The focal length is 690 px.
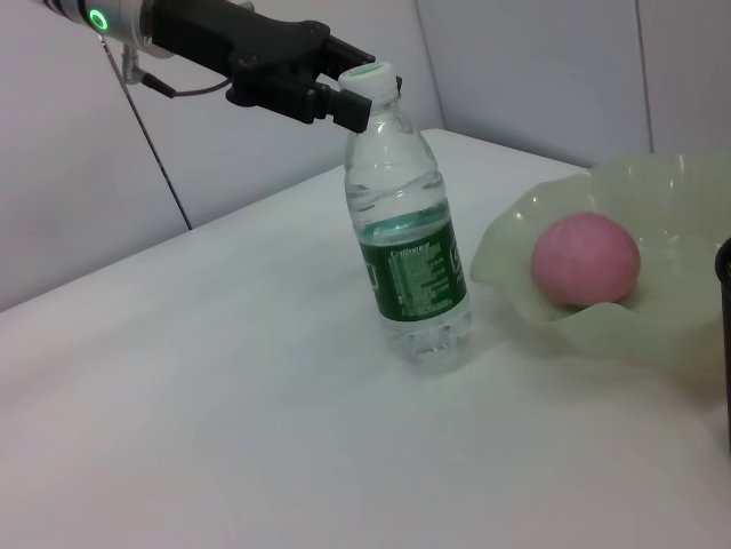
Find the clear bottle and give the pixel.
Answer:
[411,251]

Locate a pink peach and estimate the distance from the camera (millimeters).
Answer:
(586, 257), 427 millimeters

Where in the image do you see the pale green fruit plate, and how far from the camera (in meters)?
(675, 332), 0.342 meters

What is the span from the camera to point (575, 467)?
1.154ft

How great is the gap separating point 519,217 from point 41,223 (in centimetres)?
54.7

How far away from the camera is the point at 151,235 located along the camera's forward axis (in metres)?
0.83

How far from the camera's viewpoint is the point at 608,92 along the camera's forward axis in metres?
0.58

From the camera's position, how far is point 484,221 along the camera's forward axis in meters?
0.62

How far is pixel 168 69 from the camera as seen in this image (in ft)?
2.52

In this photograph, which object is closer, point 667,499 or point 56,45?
point 667,499

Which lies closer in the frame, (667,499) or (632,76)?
(667,499)

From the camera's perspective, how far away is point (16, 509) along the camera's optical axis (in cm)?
45.6

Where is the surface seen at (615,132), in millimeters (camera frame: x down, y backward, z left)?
(-123, -598, -208)

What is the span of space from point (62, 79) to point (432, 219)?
0.52 m

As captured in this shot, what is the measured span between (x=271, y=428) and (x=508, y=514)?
0.17m

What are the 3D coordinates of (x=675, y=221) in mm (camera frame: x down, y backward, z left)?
(-38, -490, -213)

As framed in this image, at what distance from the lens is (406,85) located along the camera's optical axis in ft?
2.90

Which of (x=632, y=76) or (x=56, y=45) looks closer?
(x=632, y=76)

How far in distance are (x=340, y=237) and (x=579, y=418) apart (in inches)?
14.00

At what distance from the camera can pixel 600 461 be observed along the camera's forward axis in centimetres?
35.1
